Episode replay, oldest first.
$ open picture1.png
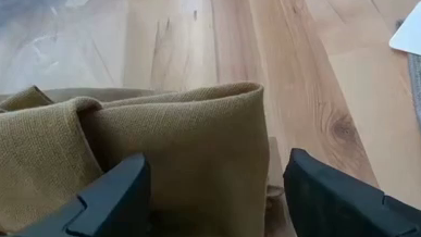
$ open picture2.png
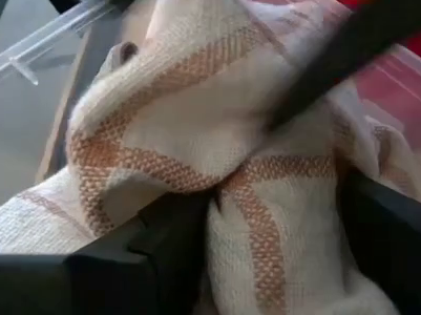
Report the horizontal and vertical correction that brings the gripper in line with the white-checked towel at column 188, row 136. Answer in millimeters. Left: 24 millimeters, up: 23 millimeters
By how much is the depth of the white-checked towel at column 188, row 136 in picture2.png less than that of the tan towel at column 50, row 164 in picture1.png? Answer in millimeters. 32 millimeters
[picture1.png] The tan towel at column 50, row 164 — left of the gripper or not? Yes
